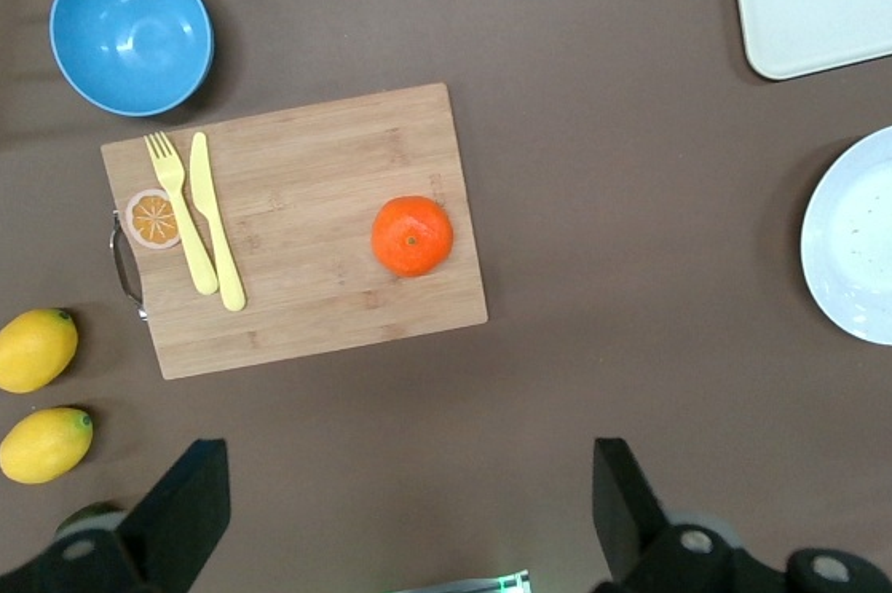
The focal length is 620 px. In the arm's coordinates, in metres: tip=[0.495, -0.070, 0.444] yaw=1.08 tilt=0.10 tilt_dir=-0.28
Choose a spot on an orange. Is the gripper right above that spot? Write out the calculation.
Orange: at (412, 231)
Spot straight below the gripper: (430, 205)
Gap right in the image ~ -0.016 m
Gap up in the image ~ -0.019 m
Image right, in the arm's axes = (cos(yaw), sin(yaw)) = (cos(1.08), sin(1.08)) = (0.471, 0.882)
Image up, in the arm's axes = (-sin(yaw), cos(yaw)) = (-0.882, 0.471)
Move = gap right * image right + gap up * image up = -0.016 * (0.471, 0.882) + (-0.019) * (-0.882, 0.471) = (0.009, -0.023) m
Target = tip + move = (0.495, -0.070) + (0.009, -0.023) = (0.504, -0.093) m
Distance to move = sqrt(0.009**2 + (-0.023)**2) = 0.025 m
Lined up (within 0.02 m)? 0.025 >= 0.02, so no
